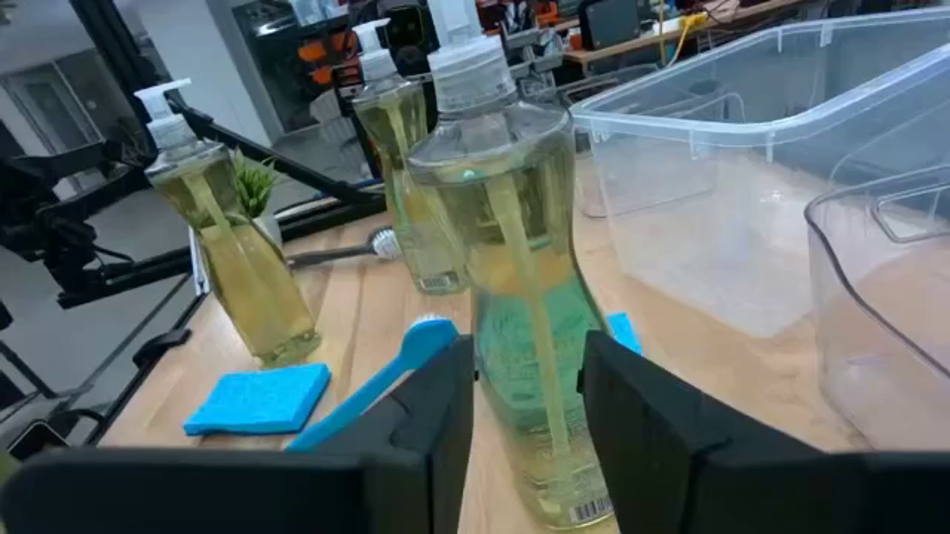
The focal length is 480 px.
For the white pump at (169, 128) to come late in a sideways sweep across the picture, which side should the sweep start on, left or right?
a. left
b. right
b
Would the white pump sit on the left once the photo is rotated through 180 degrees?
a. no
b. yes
a
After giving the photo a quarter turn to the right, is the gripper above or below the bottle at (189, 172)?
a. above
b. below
b
